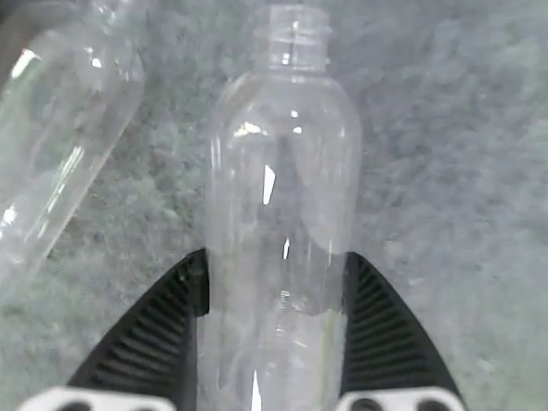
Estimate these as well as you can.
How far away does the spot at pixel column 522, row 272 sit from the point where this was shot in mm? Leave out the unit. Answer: 190
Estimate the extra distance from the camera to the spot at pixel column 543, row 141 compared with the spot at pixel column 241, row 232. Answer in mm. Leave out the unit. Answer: 24
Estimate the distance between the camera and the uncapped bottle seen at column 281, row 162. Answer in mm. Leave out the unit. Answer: 150
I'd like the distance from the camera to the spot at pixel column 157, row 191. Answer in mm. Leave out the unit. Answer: 167
